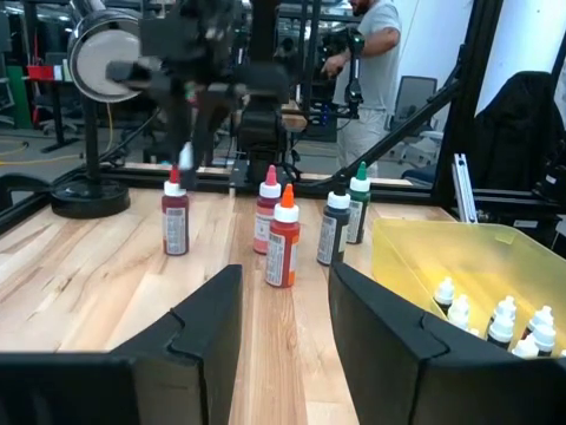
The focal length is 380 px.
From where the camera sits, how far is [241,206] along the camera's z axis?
692 mm

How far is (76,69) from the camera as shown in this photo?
479 millimetres

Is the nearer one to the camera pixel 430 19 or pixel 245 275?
pixel 245 275

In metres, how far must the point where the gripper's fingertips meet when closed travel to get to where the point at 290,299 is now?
0.328

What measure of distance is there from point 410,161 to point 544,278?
386.9cm

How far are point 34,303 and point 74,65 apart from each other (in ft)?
1.002

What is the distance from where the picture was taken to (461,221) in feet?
2.324

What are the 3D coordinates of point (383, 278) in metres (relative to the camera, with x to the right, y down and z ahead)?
(0.116, 0.076, 0.451)

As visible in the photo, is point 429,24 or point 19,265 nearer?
point 19,265

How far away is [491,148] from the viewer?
5.365 ft

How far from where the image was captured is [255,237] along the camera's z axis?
1.731ft

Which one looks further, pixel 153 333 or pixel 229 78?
pixel 229 78

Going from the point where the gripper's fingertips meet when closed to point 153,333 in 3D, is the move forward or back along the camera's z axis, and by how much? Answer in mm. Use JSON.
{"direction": "back", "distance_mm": 44}

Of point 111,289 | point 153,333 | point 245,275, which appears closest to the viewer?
point 153,333

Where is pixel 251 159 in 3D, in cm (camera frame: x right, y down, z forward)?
(-6.1, -10.0, 72.8)

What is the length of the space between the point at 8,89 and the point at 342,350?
14.788 ft

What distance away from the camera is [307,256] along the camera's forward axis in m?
0.531

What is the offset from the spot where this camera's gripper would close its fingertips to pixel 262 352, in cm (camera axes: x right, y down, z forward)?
(-2.1, 10.6, 23.3)

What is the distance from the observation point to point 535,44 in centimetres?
306.7

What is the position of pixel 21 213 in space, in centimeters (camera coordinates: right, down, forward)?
(-40.2, 0.1, 55.4)

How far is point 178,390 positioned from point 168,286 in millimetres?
402

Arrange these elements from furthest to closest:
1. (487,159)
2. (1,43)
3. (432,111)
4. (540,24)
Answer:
1. (1,43)
2. (540,24)
3. (487,159)
4. (432,111)

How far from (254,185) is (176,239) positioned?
28.4 cm

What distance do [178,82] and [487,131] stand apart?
5.232ft

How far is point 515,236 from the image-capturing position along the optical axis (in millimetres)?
493

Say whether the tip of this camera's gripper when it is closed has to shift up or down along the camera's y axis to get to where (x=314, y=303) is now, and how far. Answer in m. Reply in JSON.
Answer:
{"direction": "down", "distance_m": 0.081}

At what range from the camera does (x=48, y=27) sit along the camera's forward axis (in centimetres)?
360.4
